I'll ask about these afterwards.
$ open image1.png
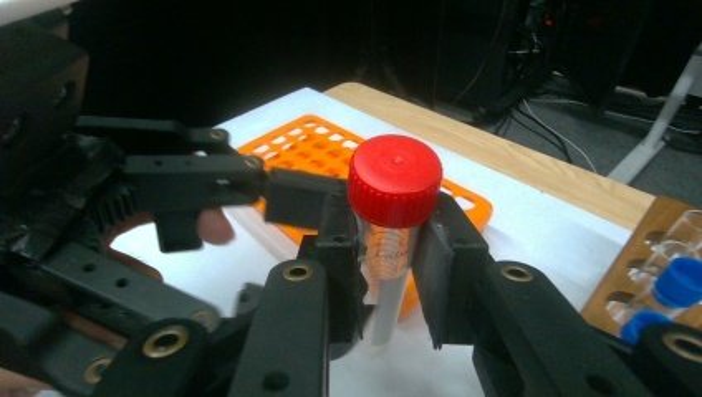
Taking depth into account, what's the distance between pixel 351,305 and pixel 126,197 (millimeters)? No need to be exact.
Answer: ~95 millimeters
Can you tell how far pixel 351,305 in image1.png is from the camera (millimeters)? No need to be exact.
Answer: ~77 millimeters
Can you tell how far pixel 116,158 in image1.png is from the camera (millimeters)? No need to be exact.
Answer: ~129 millimeters
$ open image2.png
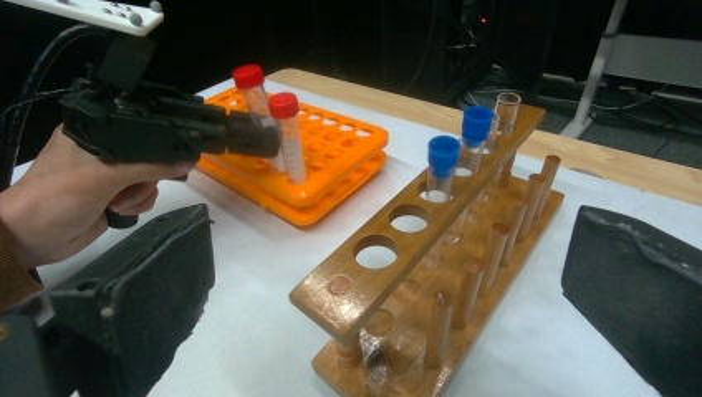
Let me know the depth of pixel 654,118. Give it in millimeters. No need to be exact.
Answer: ~1565 millimeters
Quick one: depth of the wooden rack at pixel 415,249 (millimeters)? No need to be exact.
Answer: ~180 millimeters
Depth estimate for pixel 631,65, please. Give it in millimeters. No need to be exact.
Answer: ~1337 millimeters
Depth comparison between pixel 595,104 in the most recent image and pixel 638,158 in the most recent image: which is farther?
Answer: pixel 595,104 in the most recent image
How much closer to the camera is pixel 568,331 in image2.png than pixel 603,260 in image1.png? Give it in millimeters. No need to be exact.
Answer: 73 millimeters
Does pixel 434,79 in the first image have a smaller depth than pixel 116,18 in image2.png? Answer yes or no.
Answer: no
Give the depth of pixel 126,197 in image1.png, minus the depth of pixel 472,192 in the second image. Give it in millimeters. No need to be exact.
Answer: -89 millimeters
